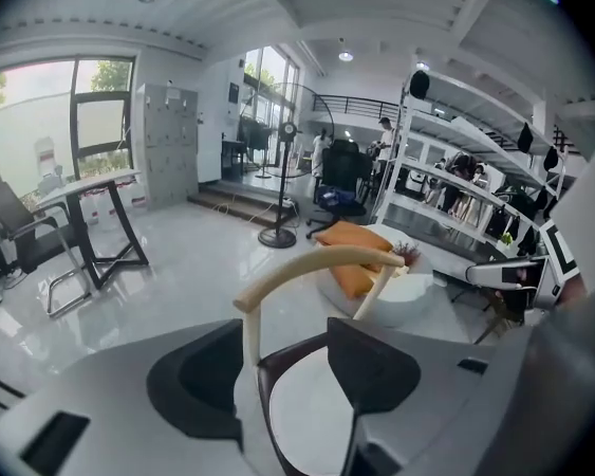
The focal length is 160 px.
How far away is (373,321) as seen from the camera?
36.72 inches

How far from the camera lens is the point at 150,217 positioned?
1814 mm

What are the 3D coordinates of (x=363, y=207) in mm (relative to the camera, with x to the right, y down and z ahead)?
(734, -335, 1727)

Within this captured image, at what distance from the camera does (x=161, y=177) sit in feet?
6.332

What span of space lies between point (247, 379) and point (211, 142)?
3.473 m

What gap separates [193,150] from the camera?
2.291 metres

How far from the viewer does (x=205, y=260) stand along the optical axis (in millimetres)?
1275

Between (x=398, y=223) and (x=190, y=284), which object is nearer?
(x=190, y=284)

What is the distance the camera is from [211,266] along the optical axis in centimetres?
123.3

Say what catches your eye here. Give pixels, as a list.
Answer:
- cushion (302, 419)
- backrest (319, 256)

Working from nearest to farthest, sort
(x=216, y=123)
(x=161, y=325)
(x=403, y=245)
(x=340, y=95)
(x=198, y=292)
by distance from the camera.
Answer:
(x=161, y=325)
(x=198, y=292)
(x=403, y=245)
(x=216, y=123)
(x=340, y=95)

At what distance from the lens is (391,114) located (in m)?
5.571

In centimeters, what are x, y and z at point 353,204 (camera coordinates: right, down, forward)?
(63.7, -37.7, 176.6)

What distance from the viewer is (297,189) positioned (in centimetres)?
275.5

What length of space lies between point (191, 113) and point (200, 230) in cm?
207.9

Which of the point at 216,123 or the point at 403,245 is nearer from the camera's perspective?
the point at 403,245

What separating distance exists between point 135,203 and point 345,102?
28.070 feet

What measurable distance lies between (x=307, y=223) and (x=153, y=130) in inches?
104.85
